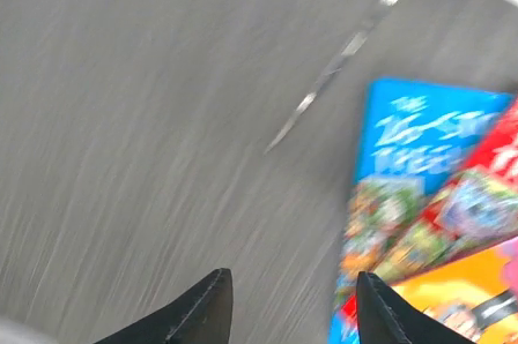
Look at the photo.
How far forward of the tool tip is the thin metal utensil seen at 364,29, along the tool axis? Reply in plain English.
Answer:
8.7 inches along the approach axis.
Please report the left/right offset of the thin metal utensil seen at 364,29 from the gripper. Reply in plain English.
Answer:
1.8 inches right, approximately.
